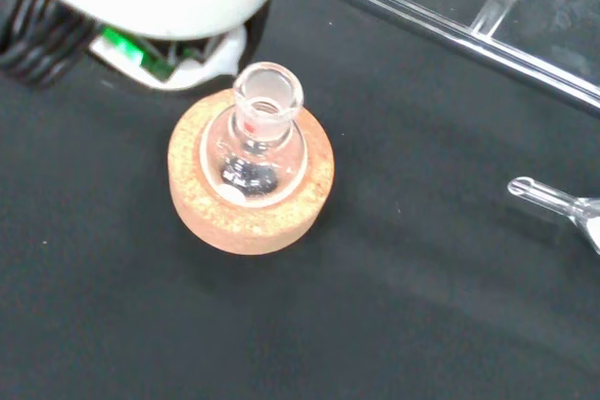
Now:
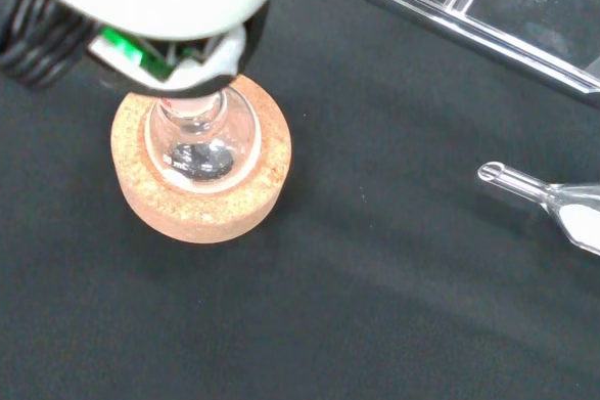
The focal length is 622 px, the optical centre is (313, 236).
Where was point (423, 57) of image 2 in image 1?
[453, 79]
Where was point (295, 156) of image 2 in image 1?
[337, 172]
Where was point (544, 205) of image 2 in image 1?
[572, 217]
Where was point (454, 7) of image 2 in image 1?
[480, 31]
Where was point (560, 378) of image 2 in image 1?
[590, 384]
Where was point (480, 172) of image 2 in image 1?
[510, 187]
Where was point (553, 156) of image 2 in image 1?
[579, 171]
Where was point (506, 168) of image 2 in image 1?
[535, 182]
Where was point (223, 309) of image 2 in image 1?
[270, 317]
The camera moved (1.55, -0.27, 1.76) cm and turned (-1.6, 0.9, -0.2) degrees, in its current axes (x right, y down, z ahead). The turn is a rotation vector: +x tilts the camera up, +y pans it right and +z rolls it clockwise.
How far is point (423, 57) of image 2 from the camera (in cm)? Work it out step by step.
Match in image 1: (453, 79)
Lens distortion: small
With the camera's turn undone = (453, 79) rotated by (1.6, -0.9, 0.2) degrees = (444, 61)
Disparity in x = 444 - 423 = 21 px
Pixels from centre = 444 - 313 = 131 px
Depth = (focal length * move right - pixels from centre * move ahead) / disparity = (622 * 1.55 - 131 * 1.76) / 21 = (964.1 - 230.56) / 21 = 733.54 / 21 = 34.9 cm
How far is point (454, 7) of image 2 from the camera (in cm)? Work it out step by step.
Match in image 1: (480, 31)
Lens distortion: small
With the camera's turn undone = (480, 31) rotated by (1.6, -0.9, 0.2) degrees = (472, 13)
Disparity in x = 472 - 454 = 18 px
Pixels from centre = 472 - 313 = 159 px
Depth = (focal length * move right - pixels from centre * move ahead) / disparity = (622 * 1.55 - 159 * 1.76) / 18 = (964.1 - 279.84) / 18 = 684.26 / 18 = 38.0 cm
